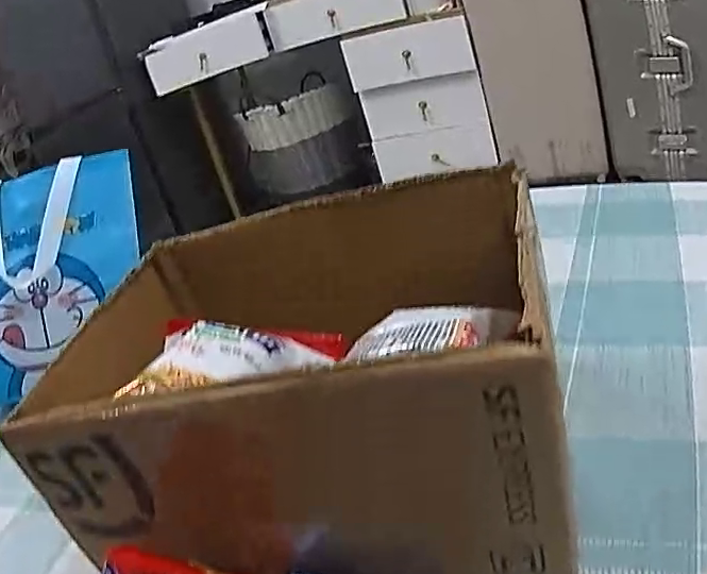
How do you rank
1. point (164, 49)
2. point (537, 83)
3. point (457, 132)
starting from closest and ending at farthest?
point (537, 83) < point (457, 132) < point (164, 49)

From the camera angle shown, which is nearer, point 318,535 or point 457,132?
point 318,535

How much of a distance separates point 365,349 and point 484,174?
11.2 centimetres

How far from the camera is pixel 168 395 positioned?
8.23 inches

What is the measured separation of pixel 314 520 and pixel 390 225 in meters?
0.17

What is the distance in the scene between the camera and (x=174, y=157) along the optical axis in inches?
100.28

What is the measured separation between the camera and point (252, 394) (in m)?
0.20

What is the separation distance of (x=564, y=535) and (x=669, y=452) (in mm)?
104

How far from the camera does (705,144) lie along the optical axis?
1706mm

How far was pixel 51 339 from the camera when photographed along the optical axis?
2.379 feet

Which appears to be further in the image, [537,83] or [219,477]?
[537,83]

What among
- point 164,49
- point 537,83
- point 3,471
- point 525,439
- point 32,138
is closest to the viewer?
point 525,439

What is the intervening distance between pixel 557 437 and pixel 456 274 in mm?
182

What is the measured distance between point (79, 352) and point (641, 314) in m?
0.32

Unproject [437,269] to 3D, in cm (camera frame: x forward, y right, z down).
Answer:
(35.7, 4.5, -1.0)

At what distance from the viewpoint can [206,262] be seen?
0.38 m

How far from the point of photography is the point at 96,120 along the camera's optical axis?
2.49m

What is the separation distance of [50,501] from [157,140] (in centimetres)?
244.9

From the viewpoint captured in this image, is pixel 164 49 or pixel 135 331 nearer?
pixel 135 331

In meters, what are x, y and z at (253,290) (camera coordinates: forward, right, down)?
(0.378, -0.058, 0.001)

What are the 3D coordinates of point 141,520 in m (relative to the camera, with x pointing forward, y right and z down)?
(0.242, -0.087, 0.090)

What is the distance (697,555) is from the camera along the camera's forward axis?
0.21 m

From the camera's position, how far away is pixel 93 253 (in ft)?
2.41
